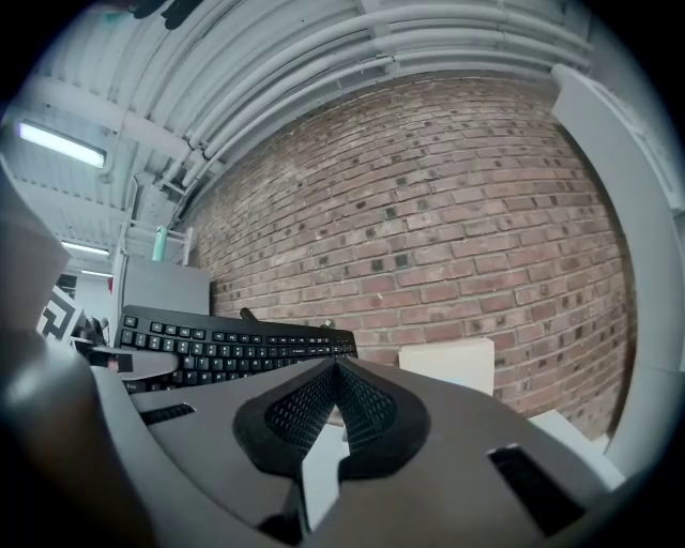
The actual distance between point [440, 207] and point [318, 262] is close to 0.478 m.
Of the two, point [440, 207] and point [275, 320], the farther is point [275, 320].
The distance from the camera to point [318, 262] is 0.617 m.
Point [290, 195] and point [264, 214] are 0.182 m apart.
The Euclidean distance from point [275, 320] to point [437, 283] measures 0.638 m.
